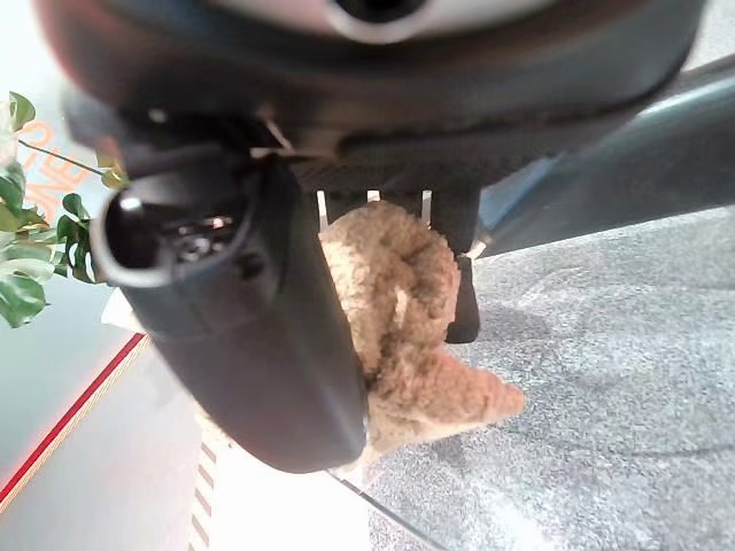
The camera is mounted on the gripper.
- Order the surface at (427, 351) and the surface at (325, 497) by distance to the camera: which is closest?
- The surface at (427, 351) is the nearer one.
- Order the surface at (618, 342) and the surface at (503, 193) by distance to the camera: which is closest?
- The surface at (503, 193) is the nearer one.
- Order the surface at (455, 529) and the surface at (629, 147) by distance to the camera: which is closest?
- The surface at (629, 147) is the nearer one.
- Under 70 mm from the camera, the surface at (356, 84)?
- Yes.
